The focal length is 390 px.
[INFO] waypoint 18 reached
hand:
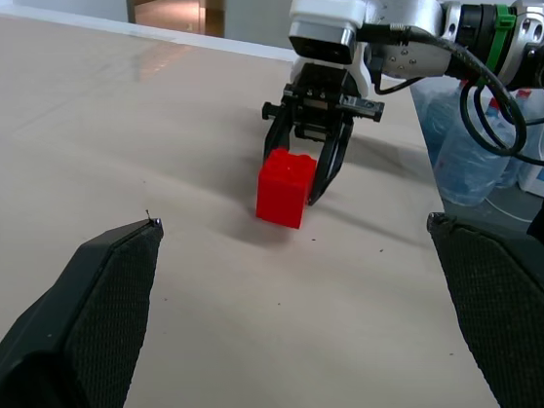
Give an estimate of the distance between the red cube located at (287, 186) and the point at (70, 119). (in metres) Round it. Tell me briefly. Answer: Best guess: 0.26 meters.
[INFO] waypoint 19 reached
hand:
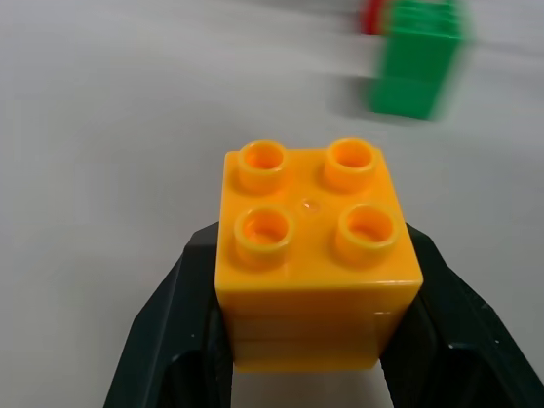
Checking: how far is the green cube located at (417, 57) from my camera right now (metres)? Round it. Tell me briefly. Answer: Roughly 0.15 meters from the viewpoint.
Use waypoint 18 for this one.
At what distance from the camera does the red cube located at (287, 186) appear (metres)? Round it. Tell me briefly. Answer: Somewhere near 0.25 meters.
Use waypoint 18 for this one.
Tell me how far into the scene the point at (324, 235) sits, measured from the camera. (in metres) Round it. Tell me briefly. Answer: Depth: 0.27 meters.
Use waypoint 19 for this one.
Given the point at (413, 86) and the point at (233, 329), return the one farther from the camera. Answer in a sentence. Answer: That would be the point at (413, 86).
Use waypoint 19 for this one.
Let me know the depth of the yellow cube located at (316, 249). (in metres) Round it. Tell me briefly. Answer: Roughly 0.07 meters.
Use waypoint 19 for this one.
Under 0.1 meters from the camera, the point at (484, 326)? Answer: Yes
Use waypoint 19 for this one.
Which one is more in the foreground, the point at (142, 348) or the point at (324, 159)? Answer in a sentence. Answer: The point at (142, 348) is closest.
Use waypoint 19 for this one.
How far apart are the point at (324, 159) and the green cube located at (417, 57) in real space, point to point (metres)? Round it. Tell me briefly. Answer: Best guess: 0.10 meters.
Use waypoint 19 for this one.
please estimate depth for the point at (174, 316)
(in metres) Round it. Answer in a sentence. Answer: It's about 0.06 meters away.
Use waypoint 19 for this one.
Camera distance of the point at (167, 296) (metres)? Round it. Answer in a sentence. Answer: It's about 0.07 meters away.
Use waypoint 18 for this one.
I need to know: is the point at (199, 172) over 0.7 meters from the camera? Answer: No
